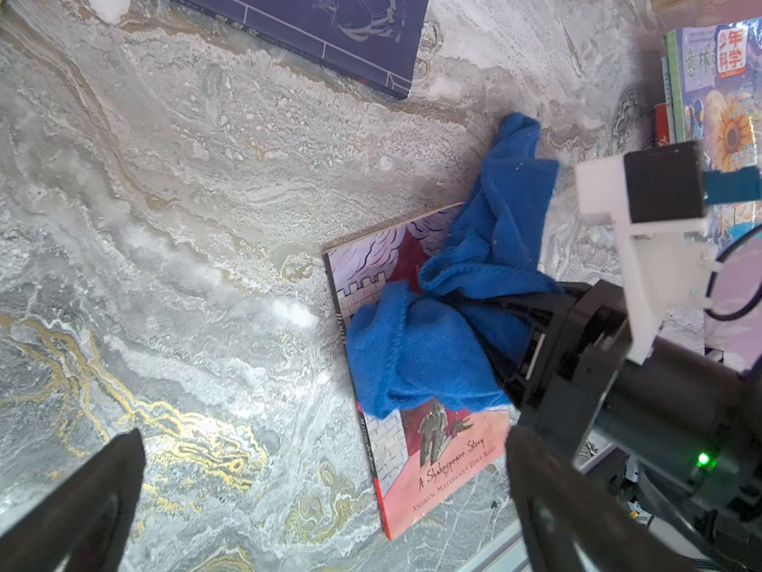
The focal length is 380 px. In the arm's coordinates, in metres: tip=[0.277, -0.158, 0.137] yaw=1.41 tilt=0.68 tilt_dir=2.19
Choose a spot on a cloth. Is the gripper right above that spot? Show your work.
Cloth: pixel (416, 356)
Going straight down, the gripper lands at: (210, 333)
Gap right in the picture ≈ 0.113 m
Gap up in the picture ≈ -0.018 m
Picture right, in the arm's axes = (cos(yaw), sin(yaw)) = (cos(1.41), sin(1.41)) = (0.160, 0.987)
Picture up, in the arm's axes = (-sin(yaw), cos(yaw)) = (-0.987, 0.160)
Move = gap right * picture right + gap up * picture up = 0.113 * (0.160, 0.987) + (-0.018) * (-0.987, 0.160) = (0.036, 0.109) m
Goal = tip + move = (0.277, -0.158) + (0.036, 0.109) = (0.313, -0.049) m
Distance to move = sqrt(0.036^2 + 0.109^2) = 0.115 m
Lined up (within 0.02 m)? 0.115 >= 0.02, so no
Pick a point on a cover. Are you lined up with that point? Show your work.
Cover: pixel (431, 445)
Going straight down, the gripper lands at: (210, 333)
Gap right in the picture ≈ 0.165 m
Gap up in the picture ≈ -0.100 m
Picture right, in the arm's axes = (cos(yaw), sin(yaw)) = (cos(1.41), sin(1.41)) = (0.160, 0.987)
Picture up, in the arm's axes = (-sin(yaw), cos(yaw)) = (-0.987, 0.160)
Move = gap right * picture right + gap up * picture up = 0.165 * (0.160, 0.987) + (-0.100) * (-0.987, 0.160) = (0.125, 0.147) m
Goal = tip + move = (0.277, -0.158) + (0.125, 0.147) = (0.402, -0.011) m
Distance to move = sqrt(0.125^2 + 0.147^2) = 0.193 m
Lined up (within 0.02 m)? 0.193 >= 0.02, so no
